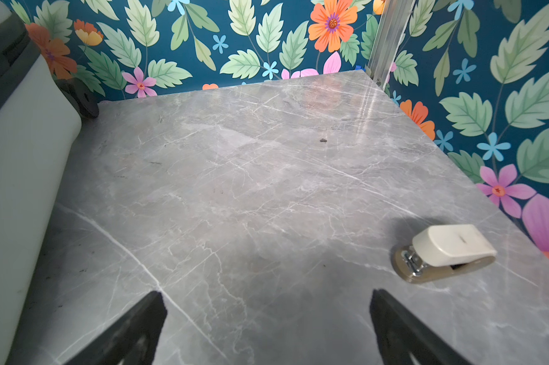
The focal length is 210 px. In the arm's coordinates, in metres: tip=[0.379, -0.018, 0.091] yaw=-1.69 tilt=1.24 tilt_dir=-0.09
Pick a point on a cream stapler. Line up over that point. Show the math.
Cream stapler: pixel (449, 249)
Going straight down, the gripper lands at: (272, 336)
Offset right in the image ≈ 0.121 m
Offset up in the image ≈ 0.036 m
Image right, in the arm's axes = (cos(yaw), sin(yaw)) = (cos(-1.69), sin(-1.69)) = (-0.119, -0.993)
Image up, in the arm's axes = (-sin(yaw), cos(yaw)) = (0.993, -0.119)
Move = offset right × image right + offset up × image up = 0.121 × (-0.119, -0.993) + 0.036 × (0.993, -0.119) = (0.021, -0.124) m
New position = tip + move = (0.379, -0.018) + (0.021, -0.124) = (0.400, -0.142) m
Distance to move = √(0.021² + (-0.124)²) = 0.126 m
Lined up already (within 0.02 m)? 0.126 ≥ 0.02, so no
